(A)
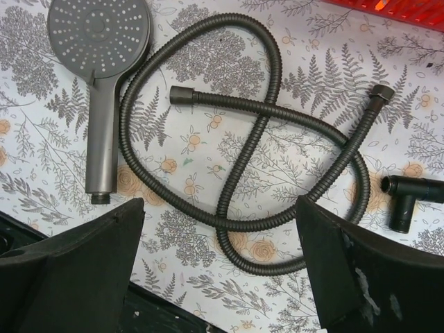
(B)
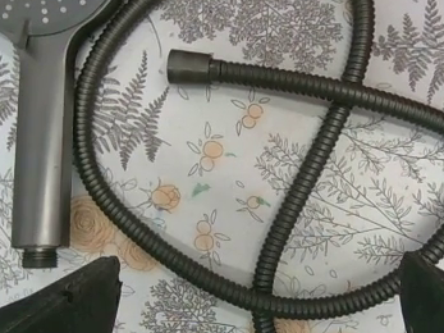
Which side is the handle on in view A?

Left

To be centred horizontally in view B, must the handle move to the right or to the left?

Right

